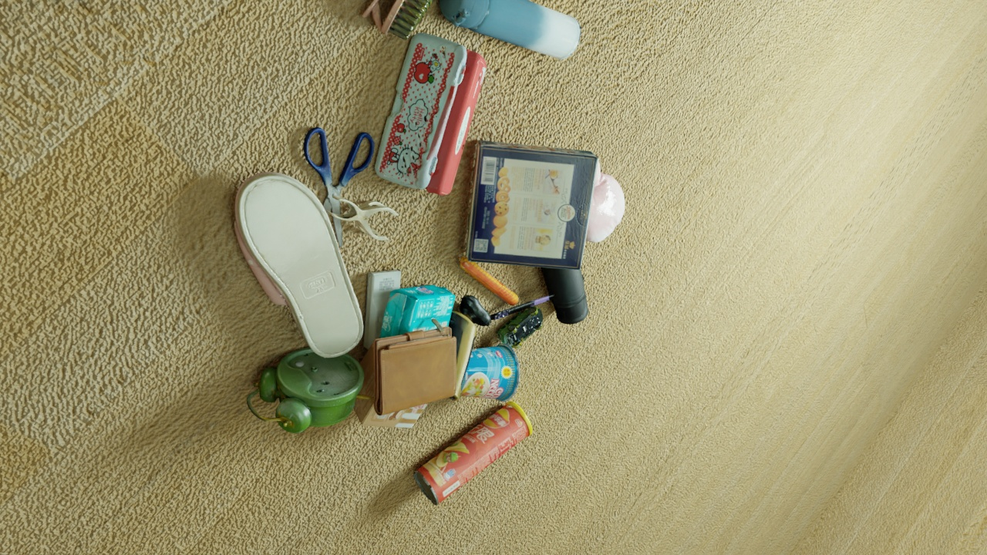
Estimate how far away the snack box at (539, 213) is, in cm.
108.2
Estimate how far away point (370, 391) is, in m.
1.016
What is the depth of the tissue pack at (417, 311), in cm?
105.6
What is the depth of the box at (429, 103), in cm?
97.9
